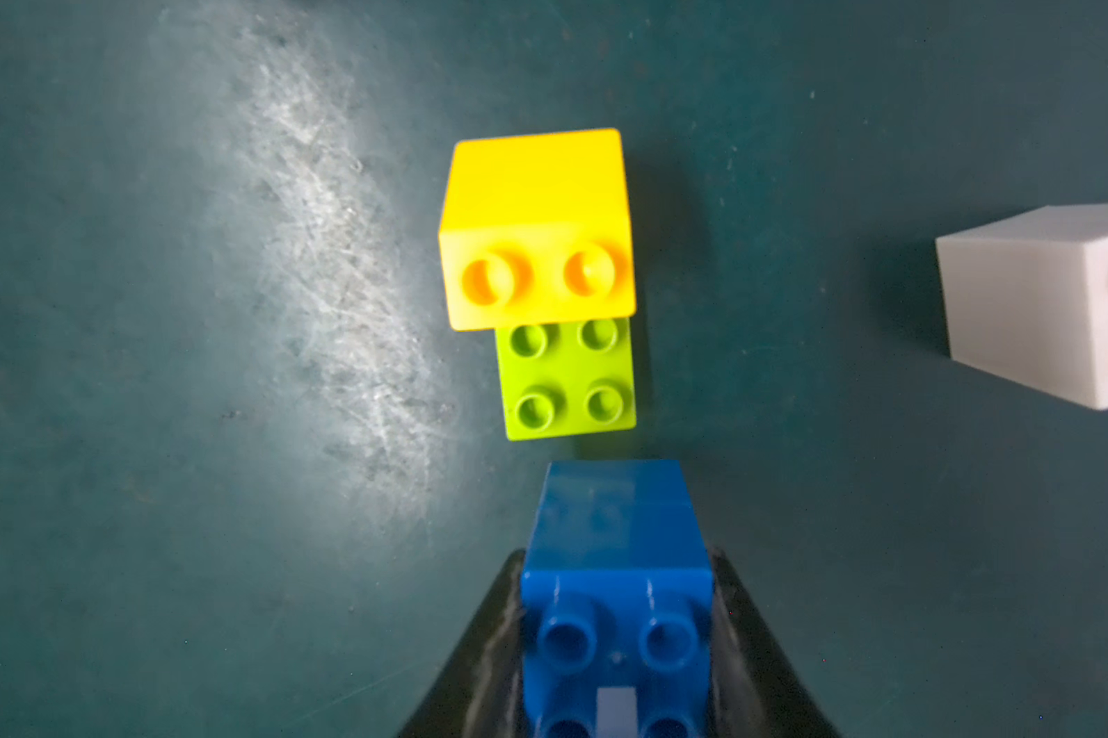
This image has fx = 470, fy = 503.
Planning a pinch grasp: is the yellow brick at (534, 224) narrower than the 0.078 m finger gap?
Yes
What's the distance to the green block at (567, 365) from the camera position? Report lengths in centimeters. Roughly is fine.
10
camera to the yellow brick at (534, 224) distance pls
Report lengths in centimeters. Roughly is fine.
8
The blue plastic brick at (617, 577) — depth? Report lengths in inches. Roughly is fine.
3
